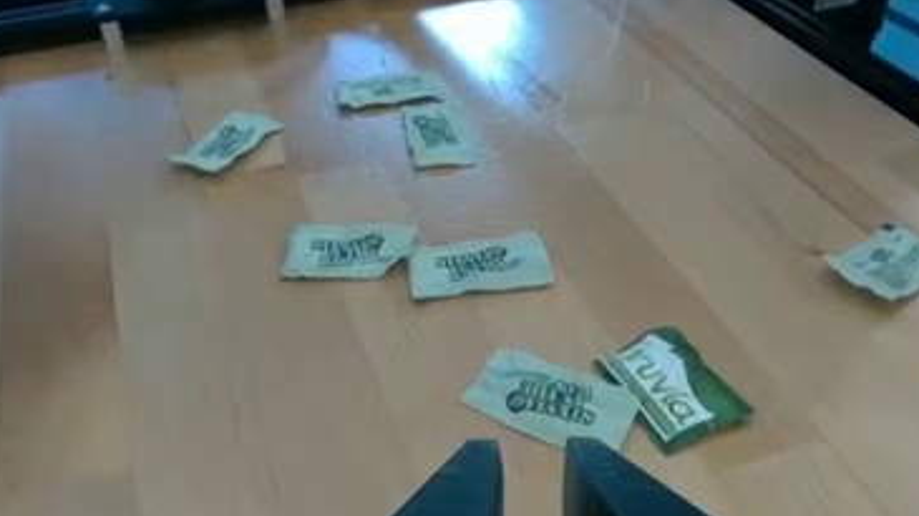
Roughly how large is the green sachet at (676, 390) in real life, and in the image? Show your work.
Physical span ≈ 4.7 cm
Edges: (635, 340), (710, 432)
Span in pixels = sqrt((710 - 635)^2 + (432 - 340)^2) = 119 px
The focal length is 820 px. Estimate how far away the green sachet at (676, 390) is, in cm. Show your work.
Depth = focal length * physical span / span in pixels = 820 * 4.7 / 119 = 32.4 cm
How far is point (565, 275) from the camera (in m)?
0.358
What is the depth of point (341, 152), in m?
0.432
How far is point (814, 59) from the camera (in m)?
0.499
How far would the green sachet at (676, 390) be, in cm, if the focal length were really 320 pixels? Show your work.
Depth = focal length * physical span / span in pixels = 320 * 4.7 / 119 = 12.6 cm
